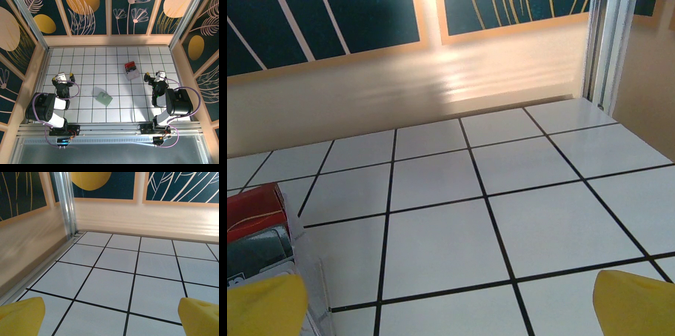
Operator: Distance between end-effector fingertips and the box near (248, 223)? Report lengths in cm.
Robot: 18.9
